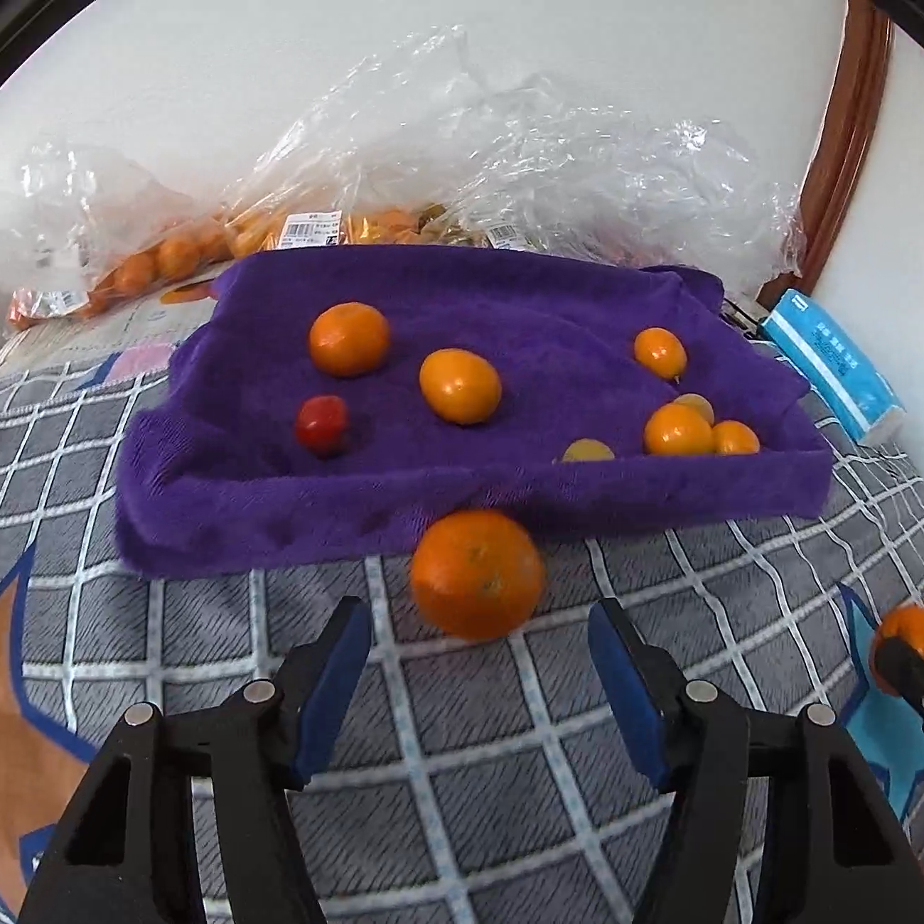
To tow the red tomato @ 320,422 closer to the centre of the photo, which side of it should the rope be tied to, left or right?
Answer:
right
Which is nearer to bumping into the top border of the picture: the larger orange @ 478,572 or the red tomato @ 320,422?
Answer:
the red tomato
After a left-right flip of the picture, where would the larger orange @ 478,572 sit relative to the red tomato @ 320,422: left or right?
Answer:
left
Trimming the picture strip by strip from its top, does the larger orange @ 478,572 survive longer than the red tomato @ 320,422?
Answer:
yes
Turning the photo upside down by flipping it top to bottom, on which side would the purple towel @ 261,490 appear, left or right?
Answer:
left
